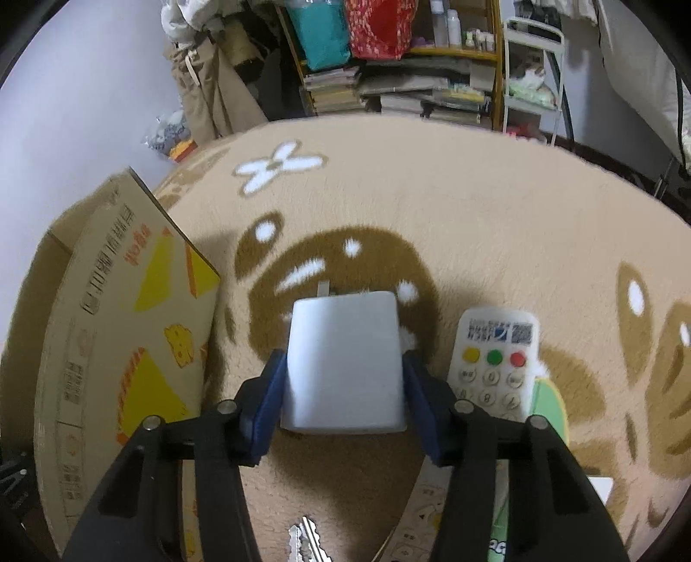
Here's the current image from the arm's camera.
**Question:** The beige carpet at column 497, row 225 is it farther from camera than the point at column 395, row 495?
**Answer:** Yes.

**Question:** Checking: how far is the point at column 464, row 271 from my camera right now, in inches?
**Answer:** 5.8 in.

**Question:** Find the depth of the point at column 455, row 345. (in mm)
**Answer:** 117 mm.

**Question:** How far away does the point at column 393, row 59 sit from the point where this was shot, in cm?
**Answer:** 56.1 cm.

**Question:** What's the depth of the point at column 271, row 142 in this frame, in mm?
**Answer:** 293 mm.

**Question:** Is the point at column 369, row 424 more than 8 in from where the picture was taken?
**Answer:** No.

